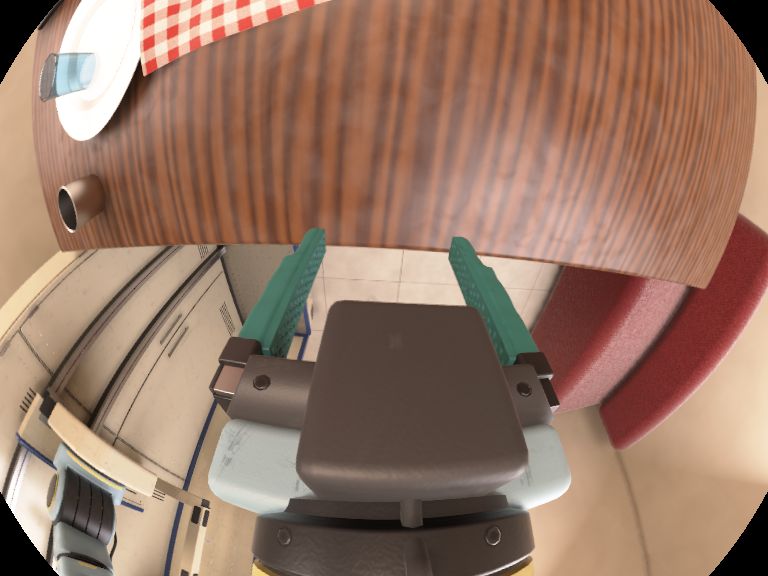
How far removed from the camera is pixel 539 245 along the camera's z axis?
252 mm

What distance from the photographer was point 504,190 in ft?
0.719

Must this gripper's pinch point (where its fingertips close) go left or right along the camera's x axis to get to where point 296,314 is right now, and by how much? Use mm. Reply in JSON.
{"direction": "left", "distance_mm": 41}

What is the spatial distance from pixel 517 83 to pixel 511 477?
261 millimetres

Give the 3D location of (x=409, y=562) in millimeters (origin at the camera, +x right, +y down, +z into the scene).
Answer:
(3, 34, 19)

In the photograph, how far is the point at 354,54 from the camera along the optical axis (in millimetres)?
151

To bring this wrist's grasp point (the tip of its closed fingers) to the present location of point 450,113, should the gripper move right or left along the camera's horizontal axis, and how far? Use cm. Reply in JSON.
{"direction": "right", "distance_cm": 5.3}

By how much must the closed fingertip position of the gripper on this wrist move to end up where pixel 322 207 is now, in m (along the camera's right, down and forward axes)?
(-0.061, -0.047, 0.067)

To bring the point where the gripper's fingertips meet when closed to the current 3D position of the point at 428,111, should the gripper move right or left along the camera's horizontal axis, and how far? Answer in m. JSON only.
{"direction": "right", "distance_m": 0.034}

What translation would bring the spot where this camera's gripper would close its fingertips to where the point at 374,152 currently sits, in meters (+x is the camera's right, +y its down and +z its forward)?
(-0.011, -0.087, 0.037)

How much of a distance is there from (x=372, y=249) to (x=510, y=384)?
1057 mm

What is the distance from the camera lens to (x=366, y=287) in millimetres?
1215

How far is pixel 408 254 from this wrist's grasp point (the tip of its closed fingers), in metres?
0.956

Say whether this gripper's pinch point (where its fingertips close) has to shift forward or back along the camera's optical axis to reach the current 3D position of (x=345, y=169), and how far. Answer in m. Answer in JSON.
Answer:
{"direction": "forward", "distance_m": 0.046}

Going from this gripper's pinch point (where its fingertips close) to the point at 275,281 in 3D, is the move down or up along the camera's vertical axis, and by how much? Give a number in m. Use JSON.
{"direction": "down", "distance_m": 0.026}

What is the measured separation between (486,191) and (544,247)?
10.0 centimetres

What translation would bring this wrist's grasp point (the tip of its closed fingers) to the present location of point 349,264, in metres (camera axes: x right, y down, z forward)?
(-0.155, -0.074, 0.976)

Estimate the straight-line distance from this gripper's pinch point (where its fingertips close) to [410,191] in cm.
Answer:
8.5

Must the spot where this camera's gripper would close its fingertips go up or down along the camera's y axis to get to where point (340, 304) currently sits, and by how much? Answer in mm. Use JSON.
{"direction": "down", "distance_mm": 32}

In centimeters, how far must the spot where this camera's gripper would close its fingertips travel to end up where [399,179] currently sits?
8.5
